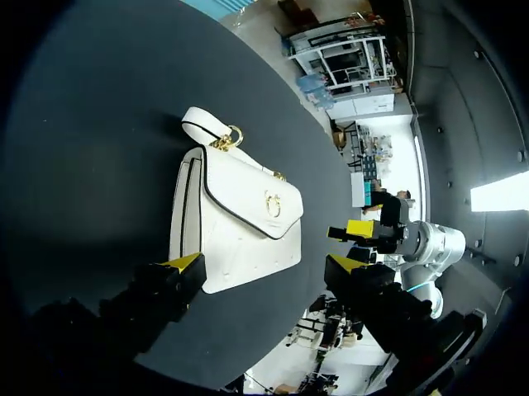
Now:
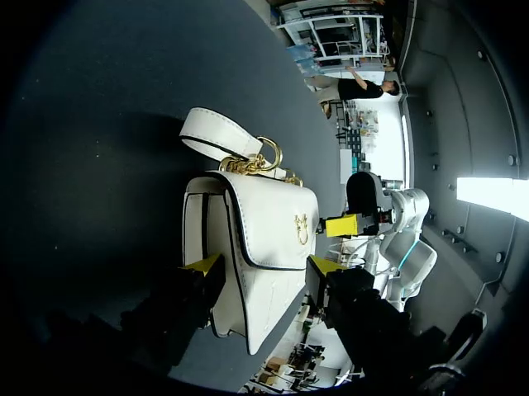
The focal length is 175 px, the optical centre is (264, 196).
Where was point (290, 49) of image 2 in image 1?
[302, 80]
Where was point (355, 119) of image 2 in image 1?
[370, 145]
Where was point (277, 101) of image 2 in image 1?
[267, 116]
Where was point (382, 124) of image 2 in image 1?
[396, 149]
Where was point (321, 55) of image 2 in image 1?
[332, 84]
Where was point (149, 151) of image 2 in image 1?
[161, 134]
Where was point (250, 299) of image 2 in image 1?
[210, 237]
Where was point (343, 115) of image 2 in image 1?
[358, 142]
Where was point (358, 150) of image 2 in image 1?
[373, 176]
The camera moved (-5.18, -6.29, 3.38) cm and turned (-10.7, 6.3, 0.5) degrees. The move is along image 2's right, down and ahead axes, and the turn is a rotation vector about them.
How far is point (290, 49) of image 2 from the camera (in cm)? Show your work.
In image 1: (302, 80)
Lens distortion: too large to triangulate
Estimated depth ~ 226.6 cm
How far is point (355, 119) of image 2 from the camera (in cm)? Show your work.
In image 1: (370, 145)
Lens distortion: too large to triangulate
Estimated depth ~ 441.8 cm
